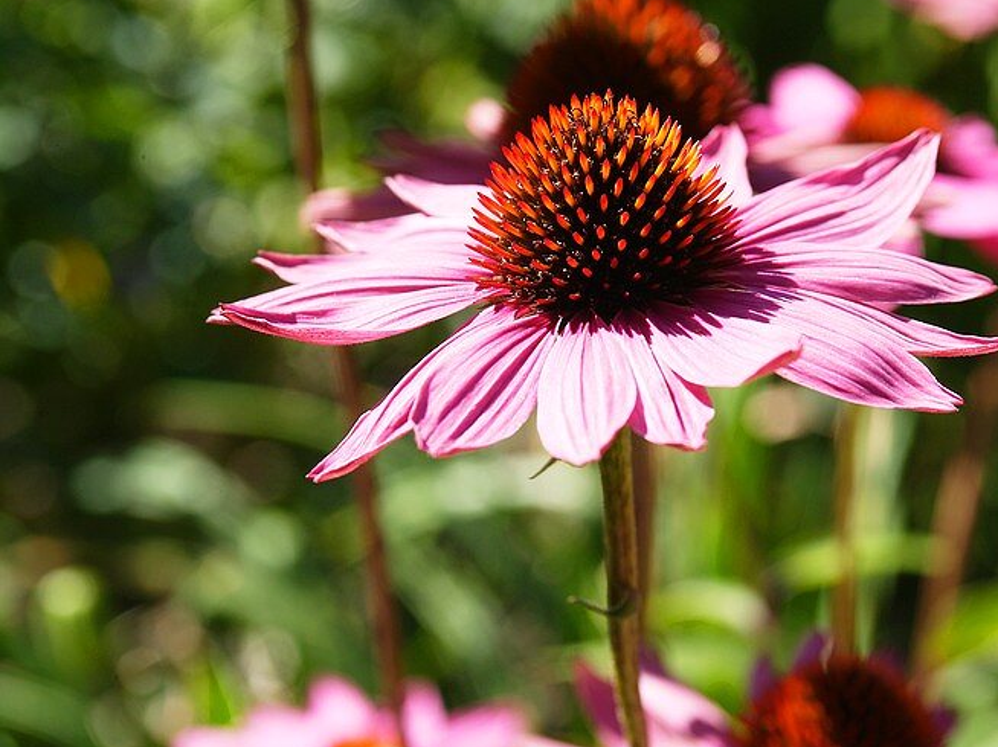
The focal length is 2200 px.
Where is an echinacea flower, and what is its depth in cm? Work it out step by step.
Pixel: (624, 293)
Endpoints: (215, 313), (981, 279)
Size in pixels = sqrt((981 - 215)^2 + (313 - 279)^2) = 767 px
Real size: about 9.9 cm
Depth = focal length * real size / size in pixels = 2200 * 9.9 / 767 = 28.4 cm
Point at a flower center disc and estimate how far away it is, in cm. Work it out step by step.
Pixel: (600, 214)
Endpoints: (472, 227), (728, 205)
Size in pixels = sqrt((728 - 472)^2 + (227 - 205)^2) = 257 px
Real size: about 3.3 cm
Depth = focal length * real size / size in pixels = 2200 * 3.3 / 257 = 28.2 cm
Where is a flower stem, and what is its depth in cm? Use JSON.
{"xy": [344, 363], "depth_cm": 35.6}
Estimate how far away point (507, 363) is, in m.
0.275
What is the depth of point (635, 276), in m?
0.285
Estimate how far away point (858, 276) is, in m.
0.280
